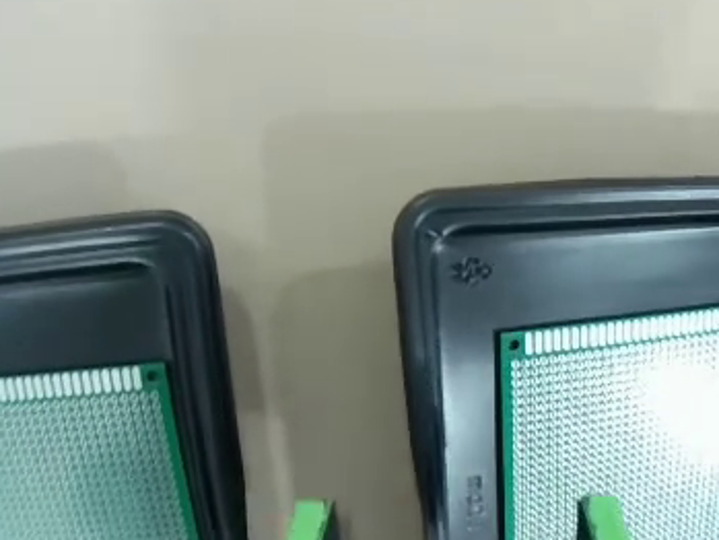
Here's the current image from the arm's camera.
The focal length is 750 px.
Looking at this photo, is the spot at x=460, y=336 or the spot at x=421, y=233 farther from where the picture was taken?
Looking at the spot at x=460, y=336 and the spot at x=421, y=233, the one further back is the spot at x=460, y=336.
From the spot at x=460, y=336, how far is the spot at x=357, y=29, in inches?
The segment joining the spot at x=460, y=336 and the spot at x=357, y=29 has a length of 3.0 inches.
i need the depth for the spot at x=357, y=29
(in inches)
From where the picture was taken, the spot at x=357, y=29 is about 6.5 inches away.
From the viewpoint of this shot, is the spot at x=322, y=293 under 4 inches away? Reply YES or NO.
NO
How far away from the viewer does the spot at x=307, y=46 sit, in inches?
The spot at x=307, y=46 lies at roughly 6.5 inches from the camera.
